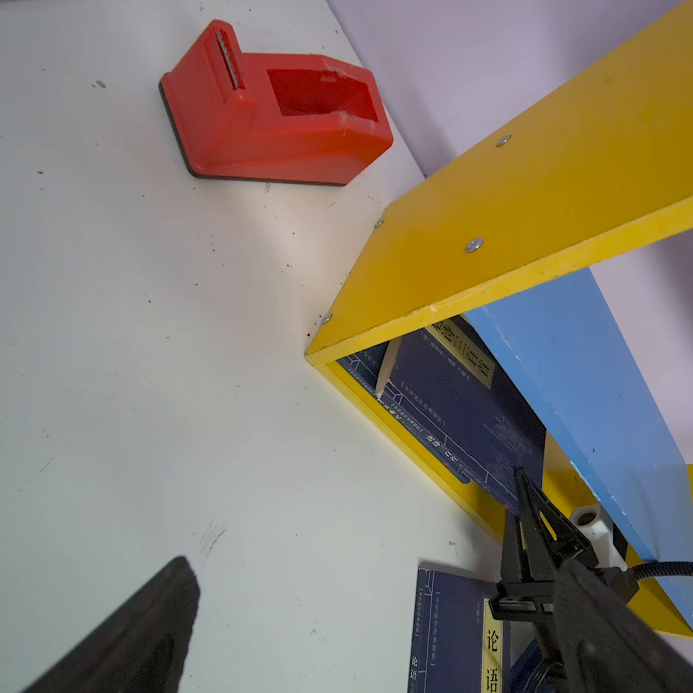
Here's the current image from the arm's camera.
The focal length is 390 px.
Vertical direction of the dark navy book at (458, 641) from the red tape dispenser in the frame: down
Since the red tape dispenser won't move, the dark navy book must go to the left in the image to meet it.
